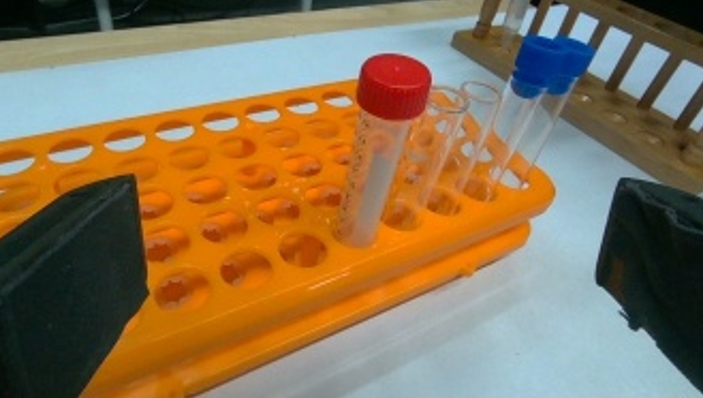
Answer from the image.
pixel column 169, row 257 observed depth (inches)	6.4
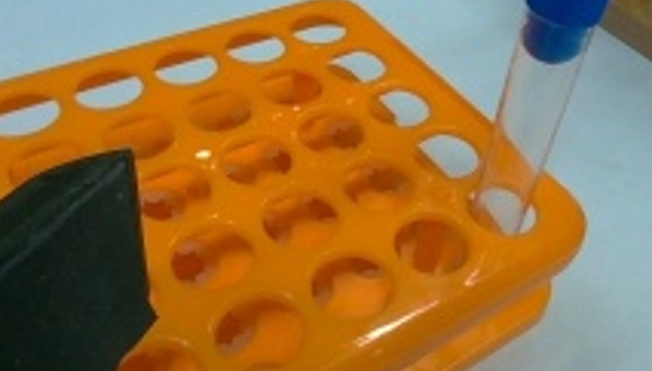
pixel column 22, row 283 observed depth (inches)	2.7
